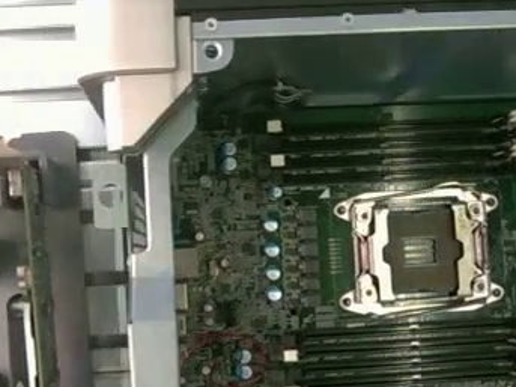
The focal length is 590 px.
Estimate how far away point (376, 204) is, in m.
0.362
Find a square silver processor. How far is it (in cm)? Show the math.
Position in the image: (420, 243)
Edges: (354, 254), (486, 245)
Apparent size = sqrt((486 - 354)^2 + (254 - 245)^2) = 132 px
True size ≈ 8.3 cm
Depth = focal length * true size / apparent size = 590 * 8.3 / 132 = 37.1 cm
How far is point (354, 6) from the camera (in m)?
0.215
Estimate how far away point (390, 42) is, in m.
0.232
